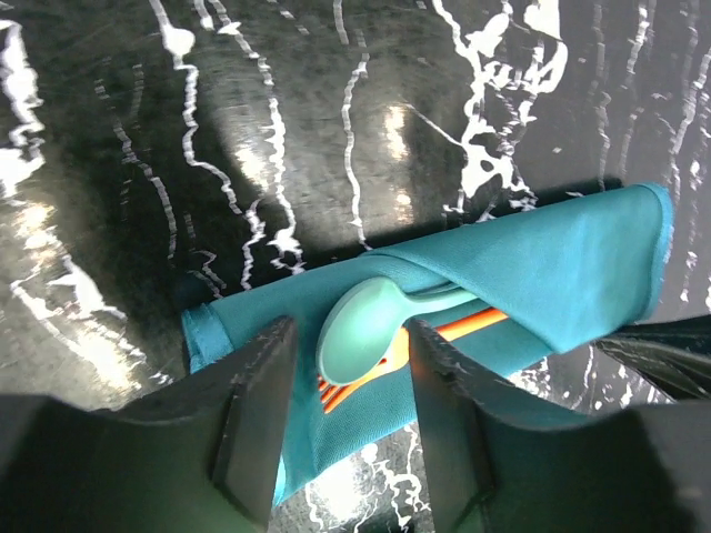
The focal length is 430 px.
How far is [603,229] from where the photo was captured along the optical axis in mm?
209

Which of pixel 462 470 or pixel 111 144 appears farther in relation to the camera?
pixel 111 144

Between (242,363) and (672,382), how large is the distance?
0.247 meters

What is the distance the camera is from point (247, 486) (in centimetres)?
8.5

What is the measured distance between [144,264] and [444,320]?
118mm

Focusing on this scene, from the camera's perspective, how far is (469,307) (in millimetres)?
190

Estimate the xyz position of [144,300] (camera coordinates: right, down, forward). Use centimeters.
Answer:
(-7.0, 1.0, 14.1)

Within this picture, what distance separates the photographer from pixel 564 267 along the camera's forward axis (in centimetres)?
20.4

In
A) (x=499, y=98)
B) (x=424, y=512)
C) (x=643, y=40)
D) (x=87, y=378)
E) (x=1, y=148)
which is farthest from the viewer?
(x=424, y=512)

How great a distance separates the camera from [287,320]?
0.439ft

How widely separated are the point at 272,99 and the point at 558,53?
12.7 centimetres

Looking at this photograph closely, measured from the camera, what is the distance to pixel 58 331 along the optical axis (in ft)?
0.435

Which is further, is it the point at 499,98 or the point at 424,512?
the point at 424,512

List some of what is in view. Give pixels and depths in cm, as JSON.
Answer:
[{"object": "case", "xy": [556, 267], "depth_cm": 20.1}, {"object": "teal spoon", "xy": [360, 328], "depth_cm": 15.4}, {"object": "orange utensil", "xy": [472, 324], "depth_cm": 19.2}]

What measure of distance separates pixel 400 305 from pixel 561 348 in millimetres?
110

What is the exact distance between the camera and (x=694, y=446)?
0.031 meters

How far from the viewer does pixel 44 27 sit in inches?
4.20

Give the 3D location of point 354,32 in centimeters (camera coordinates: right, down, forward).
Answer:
(-0.1, -7.8, 14.1)
